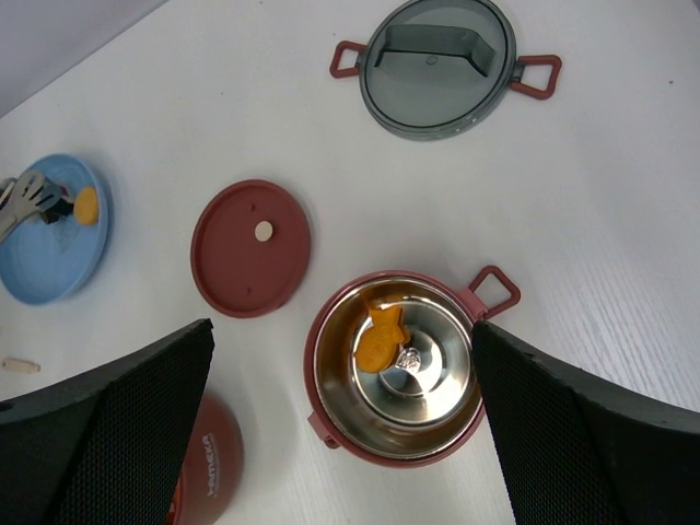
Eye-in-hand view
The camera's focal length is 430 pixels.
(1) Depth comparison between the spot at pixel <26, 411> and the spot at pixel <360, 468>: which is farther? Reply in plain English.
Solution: I'd go with the spot at pixel <360, 468>.
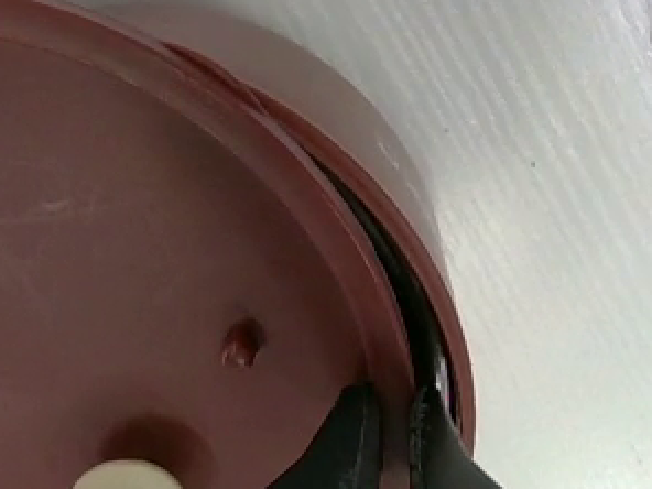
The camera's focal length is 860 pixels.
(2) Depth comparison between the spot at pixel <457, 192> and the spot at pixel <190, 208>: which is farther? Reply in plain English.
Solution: I'd go with the spot at pixel <457, 192>.
